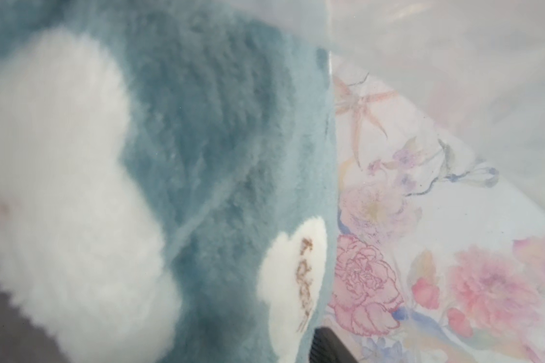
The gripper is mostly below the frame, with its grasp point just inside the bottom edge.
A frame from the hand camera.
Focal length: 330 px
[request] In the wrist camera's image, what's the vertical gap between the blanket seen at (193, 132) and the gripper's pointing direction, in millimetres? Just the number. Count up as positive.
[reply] +64
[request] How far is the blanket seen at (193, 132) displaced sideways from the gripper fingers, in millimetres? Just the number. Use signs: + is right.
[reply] -7
